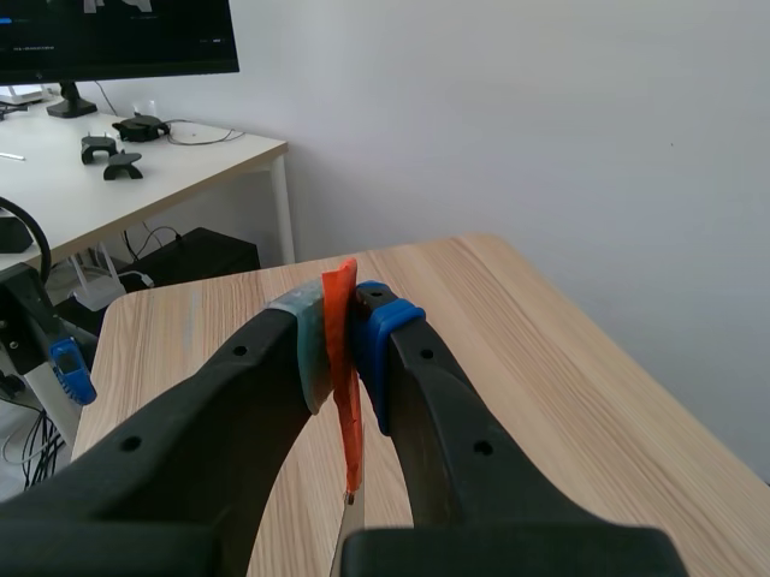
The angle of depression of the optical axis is 38°.
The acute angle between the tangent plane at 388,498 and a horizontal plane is 0°.
